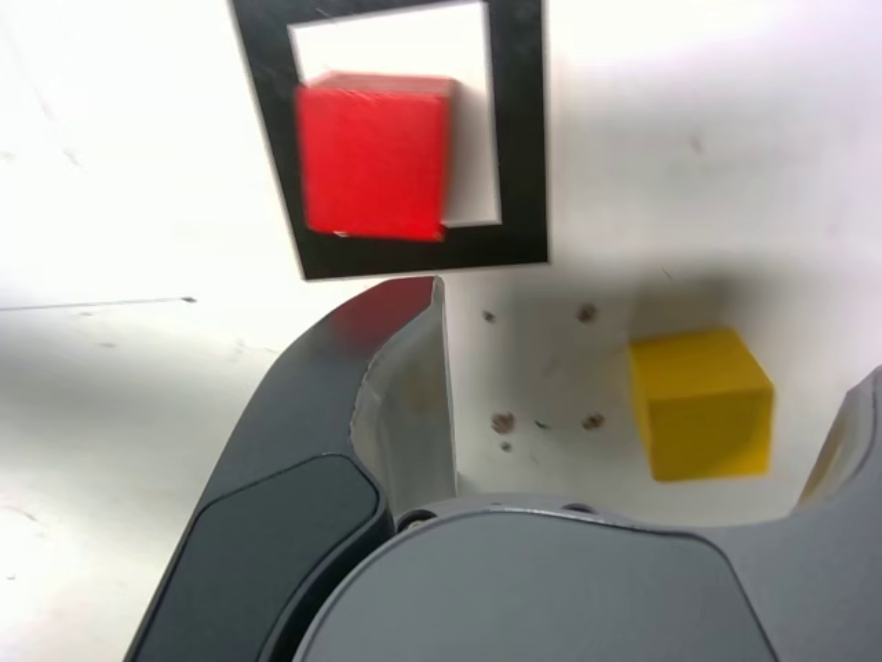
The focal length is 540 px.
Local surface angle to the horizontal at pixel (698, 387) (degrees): 88
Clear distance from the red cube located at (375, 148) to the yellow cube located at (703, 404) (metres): 0.09
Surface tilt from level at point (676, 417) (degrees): 7
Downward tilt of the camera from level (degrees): 59
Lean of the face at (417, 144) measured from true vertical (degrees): 89
